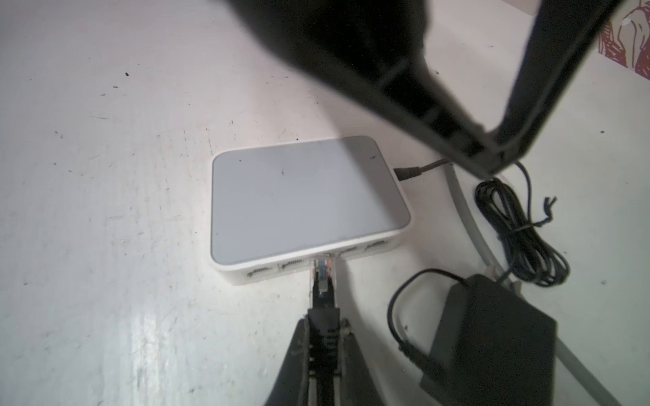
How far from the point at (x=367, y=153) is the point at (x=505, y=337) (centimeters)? Close to 10.3cm.
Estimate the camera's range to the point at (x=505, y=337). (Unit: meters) Roughly 0.090m.
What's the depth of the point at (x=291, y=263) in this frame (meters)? 0.113m.
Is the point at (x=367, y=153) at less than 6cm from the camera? no
